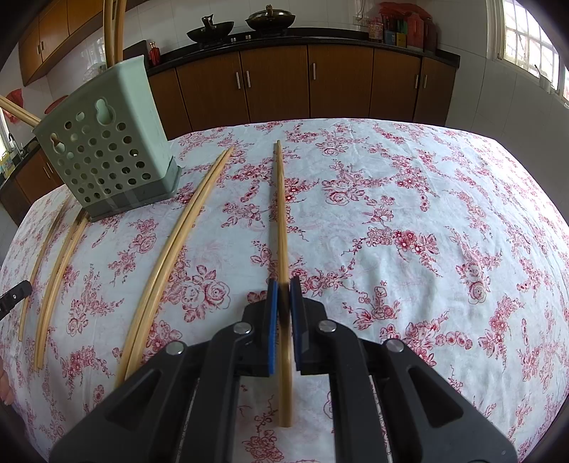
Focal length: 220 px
The straight-line distance between the pale green perforated utensil holder at x=106, y=152 and the table at x=426, y=213 is 287 mm.
The z-distance from the camera to the pale green perforated utensil holder at x=106, y=152 is 136 mm.
Between the table at x=426, y=213 and the surface at x=298, y=306, the nearer to the camera turns out to be the surface at x=298, y=306.
The depth of the surface at x=147, y=269 is 141 mm.
